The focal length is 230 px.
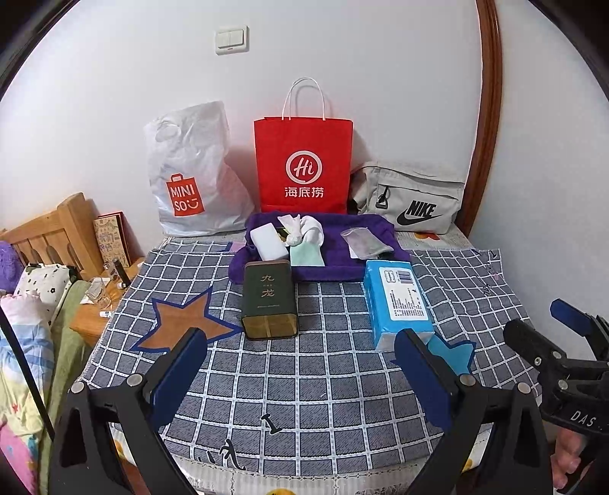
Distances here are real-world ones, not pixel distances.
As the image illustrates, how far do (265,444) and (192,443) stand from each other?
0.094 meters

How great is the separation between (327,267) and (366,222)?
0.228 m

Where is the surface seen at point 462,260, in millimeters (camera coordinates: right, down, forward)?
(428, -12, 515)

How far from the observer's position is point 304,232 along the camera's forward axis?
0.475 metres

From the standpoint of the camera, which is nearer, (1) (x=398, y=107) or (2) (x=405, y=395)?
(2) (x=405, y=395)

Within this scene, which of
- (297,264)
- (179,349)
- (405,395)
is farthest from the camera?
(297,264)

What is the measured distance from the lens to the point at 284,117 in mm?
536

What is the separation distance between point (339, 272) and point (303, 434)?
28.5cm

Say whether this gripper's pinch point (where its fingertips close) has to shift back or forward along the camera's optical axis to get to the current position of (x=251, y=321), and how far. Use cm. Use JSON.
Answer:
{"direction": "forward", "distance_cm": 18.7}

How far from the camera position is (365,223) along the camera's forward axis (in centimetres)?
58.5

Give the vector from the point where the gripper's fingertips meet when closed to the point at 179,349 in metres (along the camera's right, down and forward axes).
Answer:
(-0.051, 0.001, -0.046)

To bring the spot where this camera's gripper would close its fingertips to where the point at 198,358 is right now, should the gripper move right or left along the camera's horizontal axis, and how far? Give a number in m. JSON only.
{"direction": "left", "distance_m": 0.048}

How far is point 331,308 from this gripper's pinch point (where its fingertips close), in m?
0.279

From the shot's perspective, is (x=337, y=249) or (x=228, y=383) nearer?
(x=228, y=383)

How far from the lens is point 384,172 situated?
1.777ft

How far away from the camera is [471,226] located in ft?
2.320

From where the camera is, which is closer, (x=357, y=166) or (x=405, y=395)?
(x=405, y=395)

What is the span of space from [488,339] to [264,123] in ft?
2.137

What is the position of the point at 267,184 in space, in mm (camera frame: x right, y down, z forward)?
(-83, -199, 553)

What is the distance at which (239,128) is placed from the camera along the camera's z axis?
0.552 metres

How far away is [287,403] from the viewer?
0.882 ft

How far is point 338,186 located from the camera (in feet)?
1.809

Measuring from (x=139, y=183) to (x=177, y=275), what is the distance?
434 mm

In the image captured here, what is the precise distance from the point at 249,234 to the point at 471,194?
30.13 inches

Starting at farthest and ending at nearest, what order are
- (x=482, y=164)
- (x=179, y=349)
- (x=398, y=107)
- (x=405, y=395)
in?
(x=482, y=164) > (x=398, y=107) > (x=405, y=395) > (x=179, y=349)

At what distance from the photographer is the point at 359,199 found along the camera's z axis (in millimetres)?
596

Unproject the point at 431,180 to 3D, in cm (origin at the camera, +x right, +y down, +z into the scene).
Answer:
(35.8, -23.1, 54.2)
